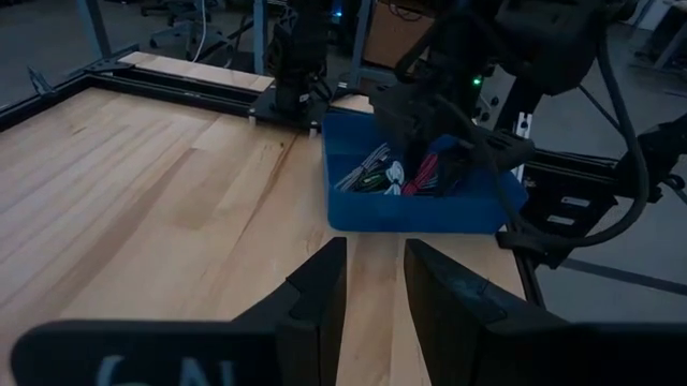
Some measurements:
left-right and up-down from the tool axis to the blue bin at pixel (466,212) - 14.0cm right / 11.3cm down
